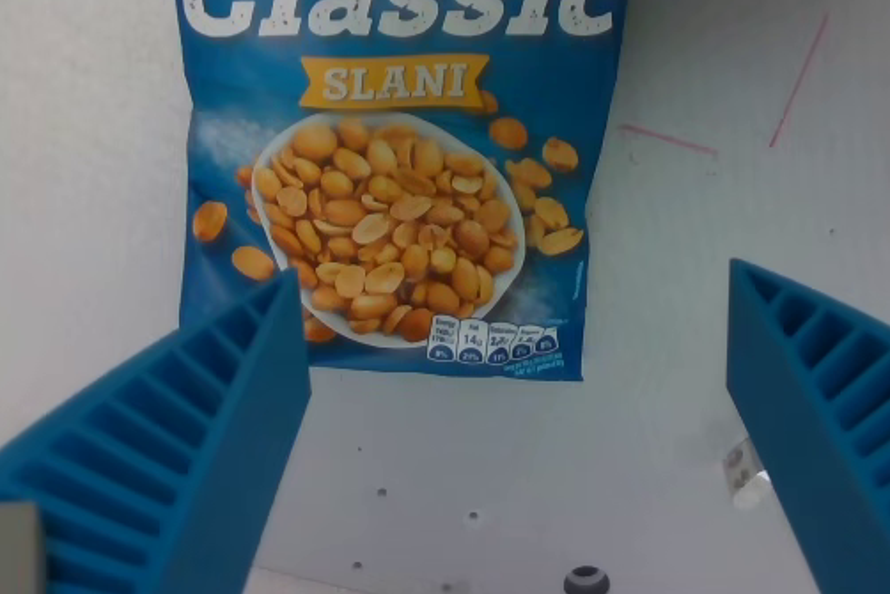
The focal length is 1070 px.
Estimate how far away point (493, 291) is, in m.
0.37
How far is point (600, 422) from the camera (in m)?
0.42
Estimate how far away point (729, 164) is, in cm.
37.1
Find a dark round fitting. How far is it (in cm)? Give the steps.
Position in the image: (589, 584)
Edges: (564, 584), (608, 584)
Apparent size = 608 - 564 = 44 px
Actual size ≈ 1.9 cm
Distance = focal length × actual size / apparent size = 1070 × 1.9 / 44 = 46.2 cm
